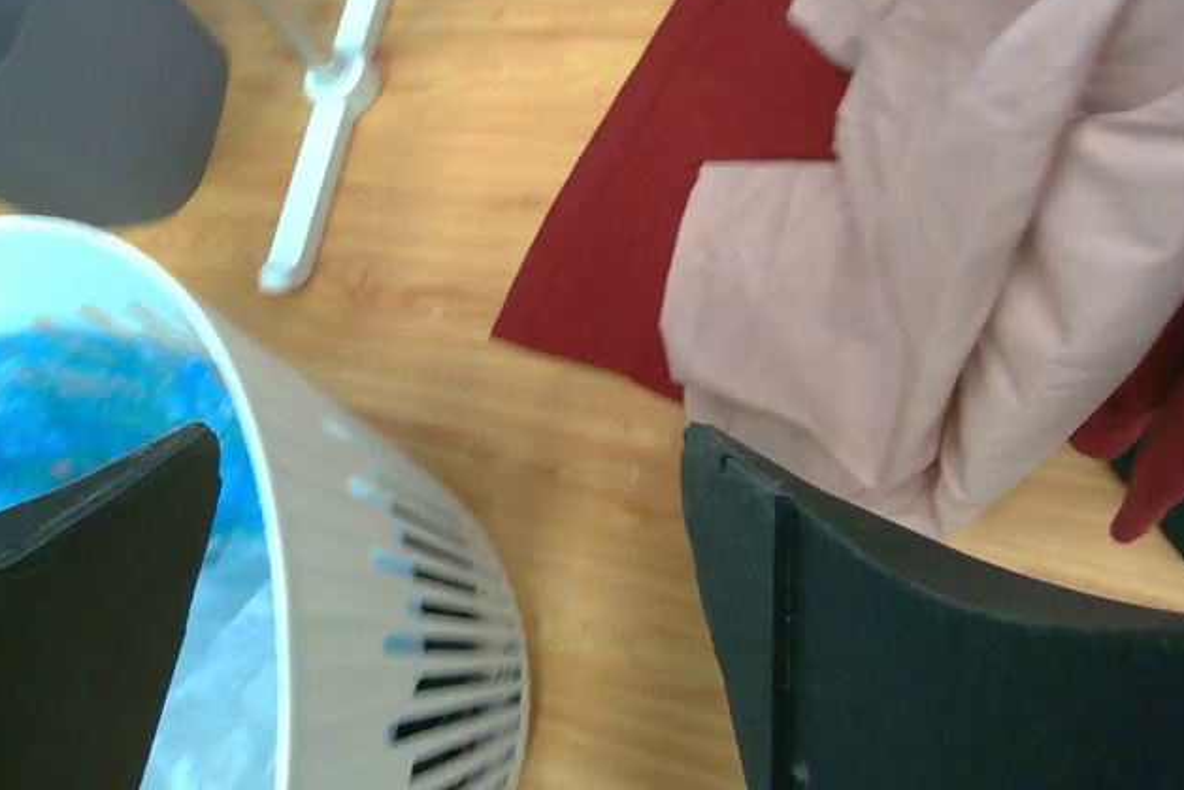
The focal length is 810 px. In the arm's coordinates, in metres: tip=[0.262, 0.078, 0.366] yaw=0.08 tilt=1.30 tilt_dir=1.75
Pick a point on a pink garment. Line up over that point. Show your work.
Pink garment: pixel (930, 285)
Spot straight below the gripper: (680, 608)
Offset right in the picture ~ 0.108 m
Offset up in the picture ~ 0.067 m
Picture right, in the arm's axes = (cos(yaw), sin(yaw)) = (cos(0.08), sin(0.08)) = (0.997, 0.080)
Picture up, in the arm's axes = (-sin(yaw), cos(yaw)) = (-0.080, 0.997)
Move = offset right * picture right + offset up * picture up = 0.108 * (0.997, 0.080) + 0.067 * (-0.080, 0.997) = (0.102, 0.075) m
Goal = tip + move = (0.262, 0.078) + (0.102, 0.075) = (0.364, 0.153) m
Distance to move = sqrt(0.102**2 + 0.075**2) = 0.127 m
Lined up before moving (within 0.02 m)? 0.127 >= 0.02, so no
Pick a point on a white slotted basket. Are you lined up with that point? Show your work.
White slotted basket: pixel (402, 647)
Spot straight below the gripper: (680, 608)
Offset right in the picture ~ -0.069 m
Offset up in the picture ~ -0.029 m
Picture right, in the arm's axes = (cos(yaw), sin(yaw)) = (cos(0.08), sin(0.08)) = (0.997, 0.080)
Picture up, in the arm's axes = (-sin(yaw), cos(yaw)) = (-0.080, 0.997)
Move = offset right * picture right + offset up * picture up = -0.069 * (0.997, 0.080) + (-0.029) * (-0.080, 0.997) = (-0.066, -0.034) m
Goal = tip + move = (0.262, 0.078) + (-0.066, -0.034) = (0.196, 0.044) m
Distance to move = sqrt((-0.066)**2 + (-0.034)**2) = 0.074 m
Lined up (within 0.02 m)? 0.074 >= 0.02, so no
